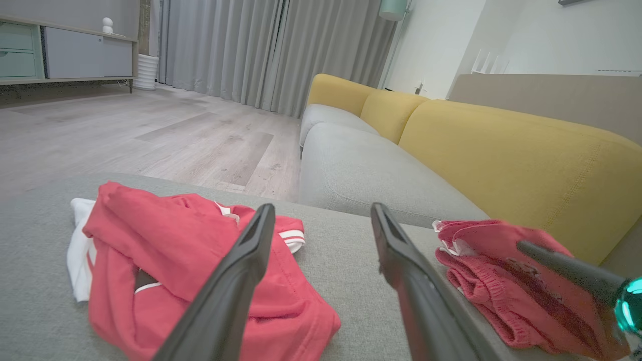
**Going by depth from the camera, is the spot at pixel [476, 143] the nearer one relative to the held garment at [492, 245]? (yes/no)**
no

**With the spot at pixel [330, 267] as zero, what's the depth of the spot at pixel [146, 59], in centimeters?**
approx. 214.9 cm

**Which is at a greater distance from the camera, the spot at pixel [316, 70] or the shirt at [165, 235]?**
the spot at pixel [316, 70]

**From where this photo was taken, how far away is the spot at pixel [233, 331], in centimeters?**
approx. 6.2 cm

**Estimate how far from the lens the spot at pixel [538, 141] is. Give it in centimeters.**
approx. 71.4 cm

**Using depth, how far is the held garment at [492, 245] from the shirt at [165, 235], in centimeters?**
approx. 31.5 cm

**What is the Euclidean distance between the spot at pixel [146, 59] and the spot at pixel [538, 141], in centimeters?**
approx. 321.4 cm

**Find the distance between the spot at pixel [519, 220] and the camera. Give it in centimeters.**
approx. 70.2 cm

